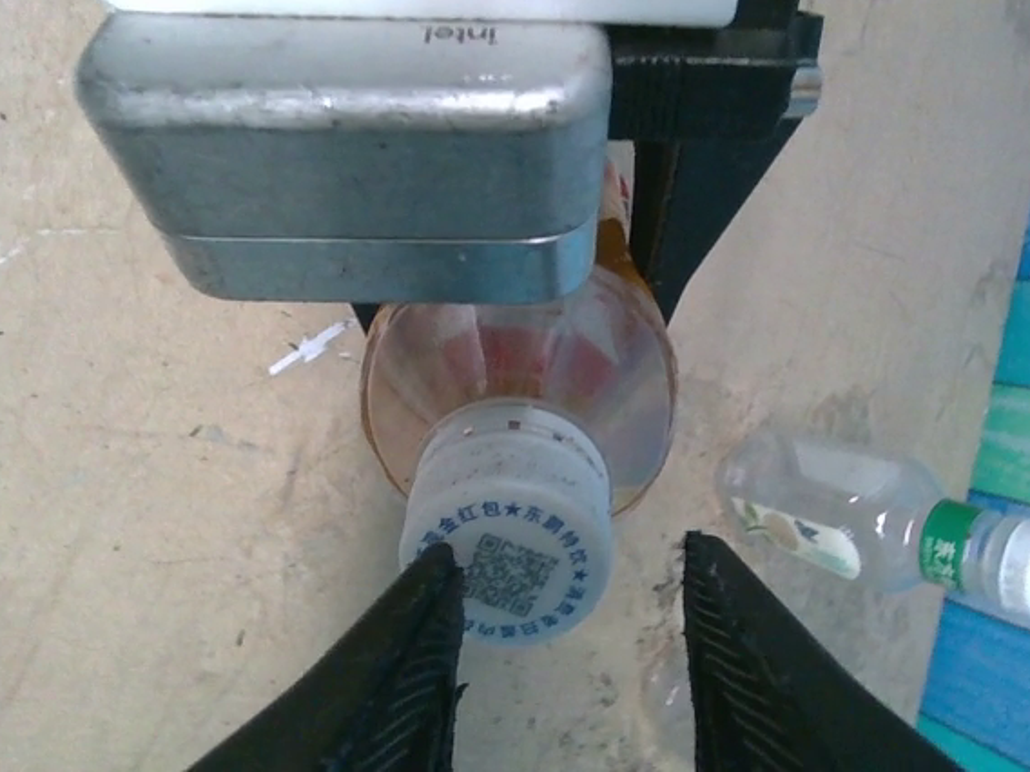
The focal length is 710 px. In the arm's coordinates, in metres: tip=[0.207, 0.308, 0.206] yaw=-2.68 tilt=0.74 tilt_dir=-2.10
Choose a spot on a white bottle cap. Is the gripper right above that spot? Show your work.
White bottle cap: at (506, 546)
Going straight down, the gripper lands at: (569, 571)
Offset right in the image ≈ -0.007 m
Offset up in the image ≈ 0.004 m
Image right, in the arm's axes = (cos(yaw), sin(yaw)) = (cos(-2.68), sin(-2.68)) = (-0.895, -0.445)
Image up, in the arm's axes = (-sin(yaw), cos(yaw)) = (0.445, -0.895)
Move = offset right · image right + offset up · image up = -0.007 · (-0.895, -0.445) + 0.004 · (0.445, -0.895) = (0.008, 0.000) m
Goal = tip + move = (0.207, 0.308) + (0.008, 0.000) = (0.215, 0.308) m
Length of the move = √(0.008² + 0.000²) = 0.008 m
Lined up (within 0.02 m)? 0.008 < 0.02, so yes
